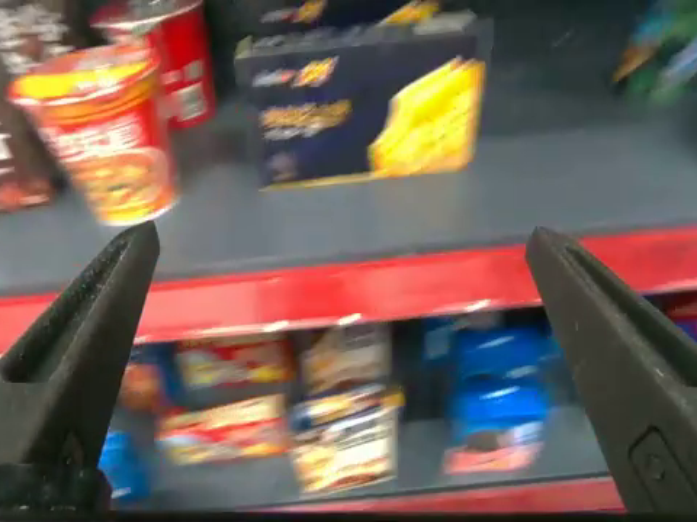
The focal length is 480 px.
1. So is the noodle cup at 102,131 further from the camera than 70 centimetres, would you say? (yes/no)
no
2. Which of these is closer to the viewer: the point at 328,210 or the point at 628,434?
point at 628,434
3. Depth reading at the navy box at 371,108? I need it in cm. Number only.
32.8
4. depth of the point at 188,477
I need it in cm. Number only.
61.0
5. Which is farther out, the point at 22,358 or the point at 472,160?
point at 472,160
6. Need depth of the point at 327,458 from the camera. I need it in cm. Number only.
54.1
